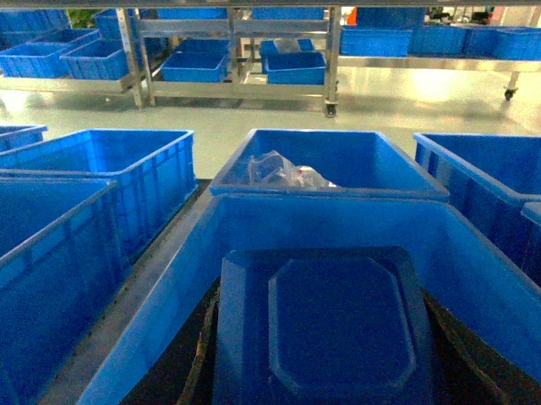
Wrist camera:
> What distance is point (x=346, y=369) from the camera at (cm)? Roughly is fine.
Roughly 6cm from the viewpoint.
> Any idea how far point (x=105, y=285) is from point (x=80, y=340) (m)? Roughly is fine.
Straight line: 0.08m.
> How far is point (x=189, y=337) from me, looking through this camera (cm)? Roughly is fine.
Roughly 7cm from the viewpoint.
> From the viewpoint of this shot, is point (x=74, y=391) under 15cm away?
no
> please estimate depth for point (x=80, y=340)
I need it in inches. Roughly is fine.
Around 17in.
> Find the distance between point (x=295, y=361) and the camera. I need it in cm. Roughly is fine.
I'd say 6cm.
